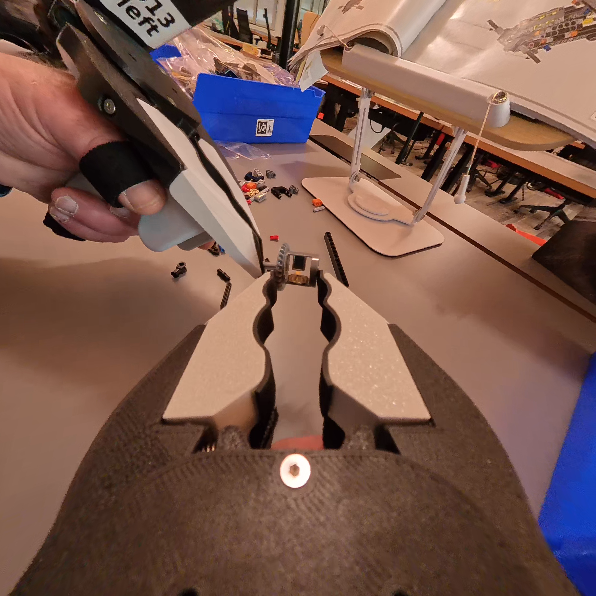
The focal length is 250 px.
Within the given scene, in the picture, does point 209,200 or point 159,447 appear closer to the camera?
point 159,447

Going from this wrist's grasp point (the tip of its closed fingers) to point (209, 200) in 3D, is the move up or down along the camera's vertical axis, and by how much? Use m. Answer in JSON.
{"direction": "up", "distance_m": 0.035}

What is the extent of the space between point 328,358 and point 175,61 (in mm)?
648

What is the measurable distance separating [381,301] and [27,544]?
0.287 m

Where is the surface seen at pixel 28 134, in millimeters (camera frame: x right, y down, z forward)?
(-138, -84, 128)

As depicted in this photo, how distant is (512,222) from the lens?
112.04 inches

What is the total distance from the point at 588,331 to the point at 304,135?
0.610 meters

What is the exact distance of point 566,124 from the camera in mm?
218

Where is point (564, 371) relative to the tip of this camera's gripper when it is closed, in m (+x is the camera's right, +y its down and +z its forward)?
(0.280, 0.092, 0.111)

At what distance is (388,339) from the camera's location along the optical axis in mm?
87

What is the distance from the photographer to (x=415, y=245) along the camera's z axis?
371 millimetres

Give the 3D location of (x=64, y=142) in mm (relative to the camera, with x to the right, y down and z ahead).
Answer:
(-116, -77, 124)

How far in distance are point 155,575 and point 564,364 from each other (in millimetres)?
388

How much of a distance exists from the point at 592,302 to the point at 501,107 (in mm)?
348

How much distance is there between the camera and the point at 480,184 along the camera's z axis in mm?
3534

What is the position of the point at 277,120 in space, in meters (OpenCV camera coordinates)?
(-0.042, -0.361, 0.509)

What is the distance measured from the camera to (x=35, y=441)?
134mm

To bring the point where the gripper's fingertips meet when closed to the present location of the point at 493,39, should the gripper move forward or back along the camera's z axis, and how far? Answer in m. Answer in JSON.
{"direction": "forward", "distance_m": 0.100}

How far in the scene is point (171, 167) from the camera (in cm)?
12.0

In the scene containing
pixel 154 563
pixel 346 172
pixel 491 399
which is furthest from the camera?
pixel 346 172

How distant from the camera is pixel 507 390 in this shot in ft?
0.751

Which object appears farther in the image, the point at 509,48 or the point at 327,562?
the point at 509,48

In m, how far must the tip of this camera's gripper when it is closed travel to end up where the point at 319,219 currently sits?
0.238

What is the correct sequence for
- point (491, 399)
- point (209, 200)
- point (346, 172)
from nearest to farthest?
point (209, 200) < point (491, 399) < point (346, 172)

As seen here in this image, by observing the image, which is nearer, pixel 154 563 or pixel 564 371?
pixel 154 563

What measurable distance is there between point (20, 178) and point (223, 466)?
0.211m

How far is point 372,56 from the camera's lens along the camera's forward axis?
0.948ft
